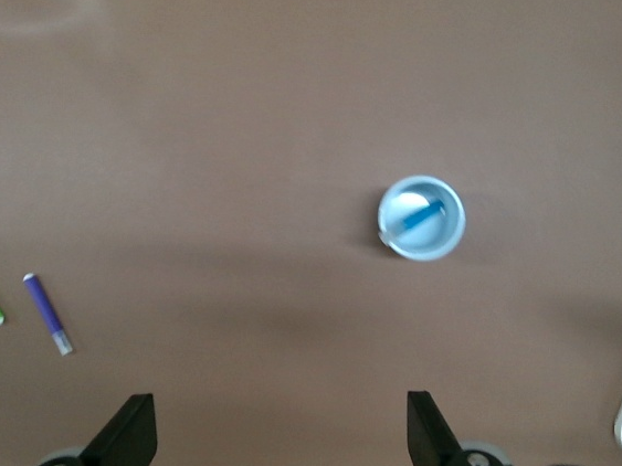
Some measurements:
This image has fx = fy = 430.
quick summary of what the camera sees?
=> A brown surface seen from above with a light blue round container holding a blue item, a purple marker off to the left, and two black gripper fingers at the bottom.
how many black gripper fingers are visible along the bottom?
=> Two
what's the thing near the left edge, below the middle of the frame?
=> It's a purple marker with a whitish end.
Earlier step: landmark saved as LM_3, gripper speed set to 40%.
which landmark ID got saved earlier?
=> LM_3
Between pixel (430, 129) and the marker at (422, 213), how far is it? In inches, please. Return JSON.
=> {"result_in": 4.3}
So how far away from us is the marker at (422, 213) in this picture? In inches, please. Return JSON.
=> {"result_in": 21.3}
